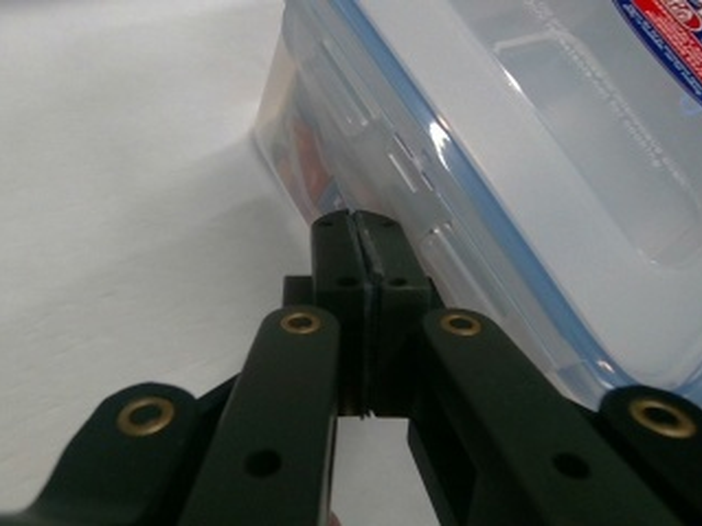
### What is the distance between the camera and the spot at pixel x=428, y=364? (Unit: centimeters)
7.5

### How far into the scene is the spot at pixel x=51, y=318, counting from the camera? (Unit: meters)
0.111

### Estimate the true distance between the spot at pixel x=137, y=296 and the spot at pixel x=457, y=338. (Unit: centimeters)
8.5

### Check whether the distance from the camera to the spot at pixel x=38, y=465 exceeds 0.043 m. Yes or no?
Yes.

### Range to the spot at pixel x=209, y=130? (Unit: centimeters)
14.7

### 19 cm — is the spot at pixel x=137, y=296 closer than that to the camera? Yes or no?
Yes.

